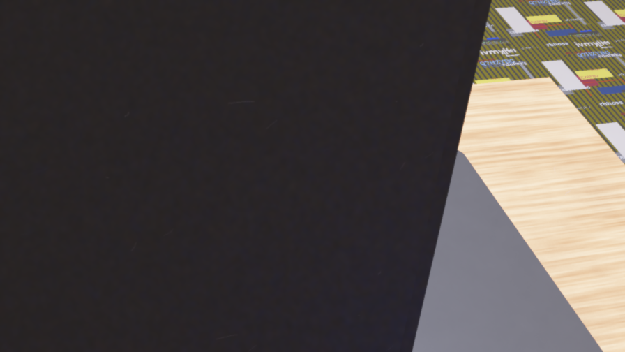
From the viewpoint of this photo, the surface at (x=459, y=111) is 43.1 centimetres away.
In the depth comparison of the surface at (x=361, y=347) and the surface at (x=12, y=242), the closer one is the surface at (x=12, y=242).
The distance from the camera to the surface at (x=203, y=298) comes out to 41.5 centimetres.
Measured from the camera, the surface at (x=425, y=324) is 72.0 centimetres away.
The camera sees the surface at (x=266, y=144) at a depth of 38.2 centimetres.
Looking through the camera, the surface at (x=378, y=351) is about 50.8 centimetres away.
